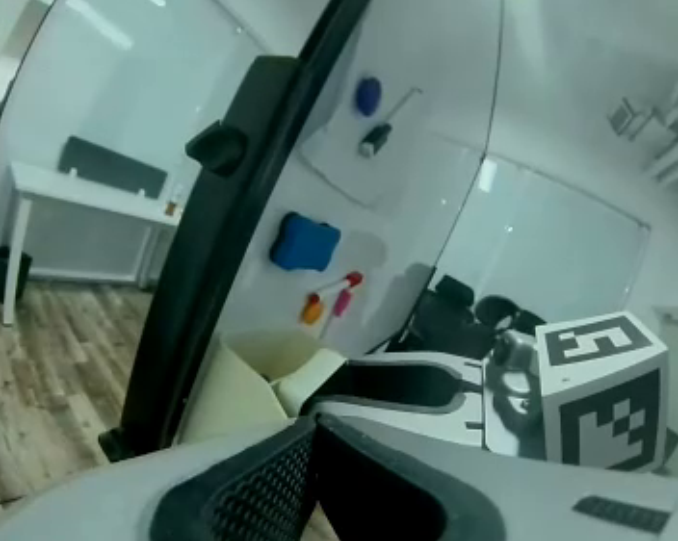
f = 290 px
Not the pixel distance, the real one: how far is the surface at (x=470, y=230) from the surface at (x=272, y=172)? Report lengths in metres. 2.583 metres
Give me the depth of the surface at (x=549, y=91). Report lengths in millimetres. 2179 millimetres
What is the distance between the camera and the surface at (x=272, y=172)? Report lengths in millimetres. 154 millimetres
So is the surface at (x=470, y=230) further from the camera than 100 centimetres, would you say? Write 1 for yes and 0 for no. 1
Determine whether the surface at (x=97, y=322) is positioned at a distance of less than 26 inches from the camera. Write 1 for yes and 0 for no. 0
